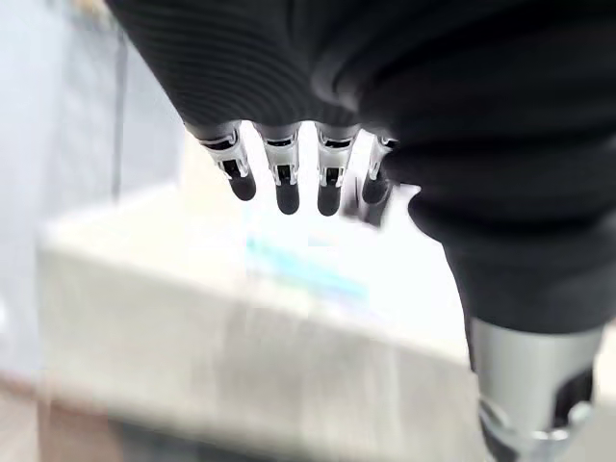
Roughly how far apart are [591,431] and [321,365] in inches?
13.57

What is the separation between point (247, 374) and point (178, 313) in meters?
0.10

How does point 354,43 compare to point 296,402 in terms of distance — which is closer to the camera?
point 354,43

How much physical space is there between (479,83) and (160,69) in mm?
70

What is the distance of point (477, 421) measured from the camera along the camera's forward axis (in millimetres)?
351

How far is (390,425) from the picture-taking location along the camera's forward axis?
0.35m

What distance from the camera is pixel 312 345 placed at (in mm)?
316

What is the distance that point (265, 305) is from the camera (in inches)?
11.82

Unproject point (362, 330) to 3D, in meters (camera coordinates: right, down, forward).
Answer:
(0.049, 0.084, 0.311)

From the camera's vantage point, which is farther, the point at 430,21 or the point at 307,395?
the point at 307,395

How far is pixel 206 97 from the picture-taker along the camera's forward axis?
3.13 inches

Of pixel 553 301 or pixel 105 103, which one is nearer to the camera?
pixel 553 301

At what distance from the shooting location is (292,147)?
138mm

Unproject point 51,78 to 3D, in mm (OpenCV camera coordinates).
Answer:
(-532, -347, 596)

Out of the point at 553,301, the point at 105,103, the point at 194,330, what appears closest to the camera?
the point at 553,301

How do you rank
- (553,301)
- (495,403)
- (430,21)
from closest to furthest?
(430,21)
(553,301)
(495,403)

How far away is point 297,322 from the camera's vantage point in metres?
0.31

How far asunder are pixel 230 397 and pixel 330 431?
0.12 meters

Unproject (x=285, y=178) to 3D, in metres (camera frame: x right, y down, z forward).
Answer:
(-0.016, -0.038, 0.161)

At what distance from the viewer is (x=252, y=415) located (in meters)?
0.34

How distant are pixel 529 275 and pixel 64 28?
852 millimetres

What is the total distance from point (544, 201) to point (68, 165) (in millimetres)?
851

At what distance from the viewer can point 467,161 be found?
2.15 inches
